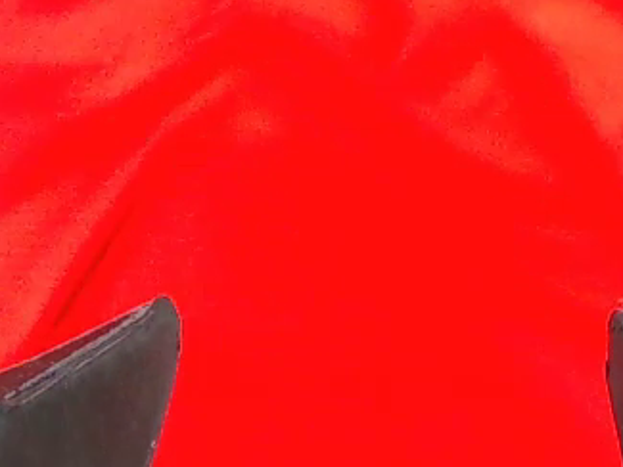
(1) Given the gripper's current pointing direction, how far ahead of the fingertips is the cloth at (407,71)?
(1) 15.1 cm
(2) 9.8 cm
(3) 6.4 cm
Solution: (1) 15.1 cm
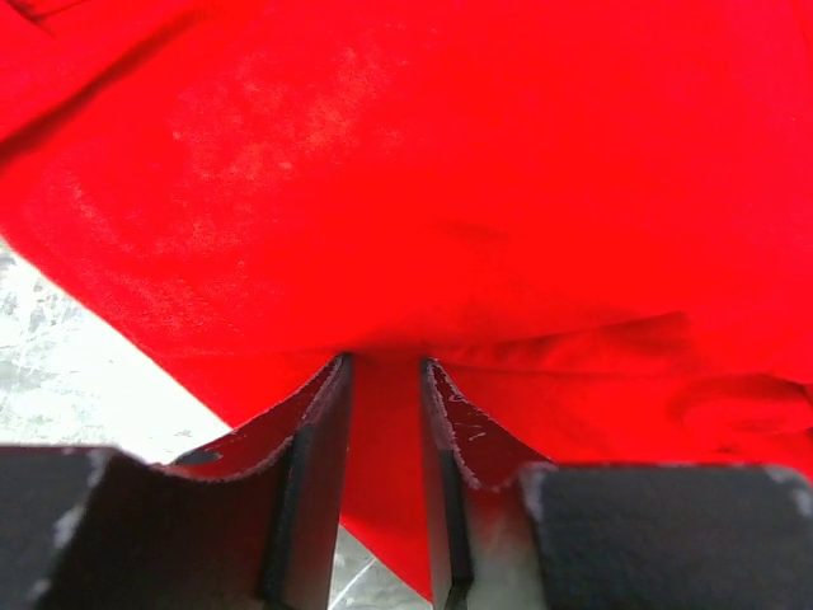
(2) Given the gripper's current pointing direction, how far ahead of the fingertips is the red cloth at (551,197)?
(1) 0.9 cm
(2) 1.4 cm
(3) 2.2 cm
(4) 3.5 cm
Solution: (4) 3.5 cm
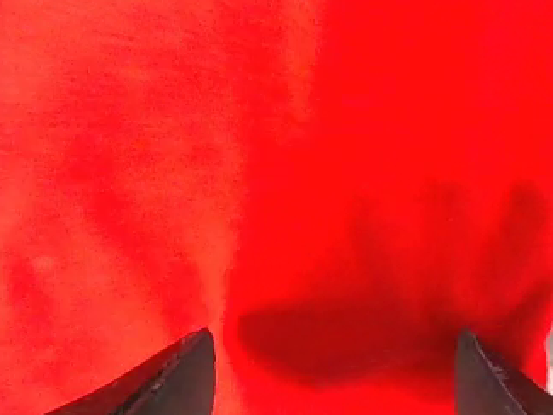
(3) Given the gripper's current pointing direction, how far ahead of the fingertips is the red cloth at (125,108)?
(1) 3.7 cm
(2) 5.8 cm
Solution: (1) 3.7 cm
